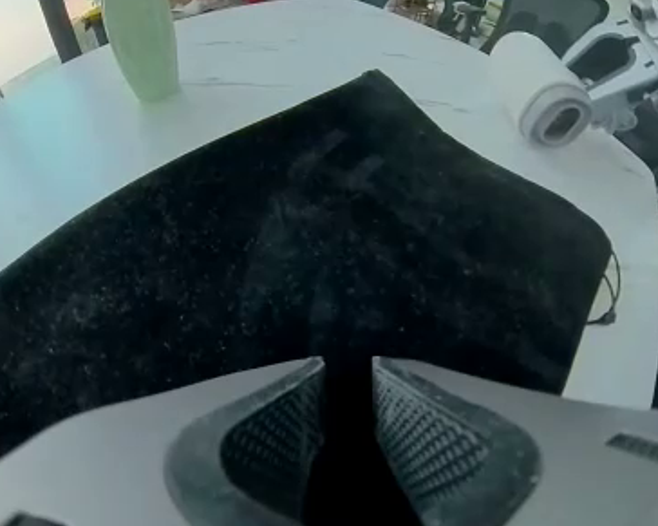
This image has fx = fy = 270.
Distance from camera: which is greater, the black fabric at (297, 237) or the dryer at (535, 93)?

The dryer.

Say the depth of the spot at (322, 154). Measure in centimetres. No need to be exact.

Approximately 17 centimetres.

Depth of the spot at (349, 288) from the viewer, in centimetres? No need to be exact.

Approximately 13 centimetres.

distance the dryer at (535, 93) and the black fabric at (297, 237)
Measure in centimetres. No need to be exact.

Approximately 24 centimetres.

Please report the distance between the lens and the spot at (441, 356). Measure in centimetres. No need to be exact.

Approximately 11 centimetres.

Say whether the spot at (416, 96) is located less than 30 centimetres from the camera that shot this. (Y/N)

Y.

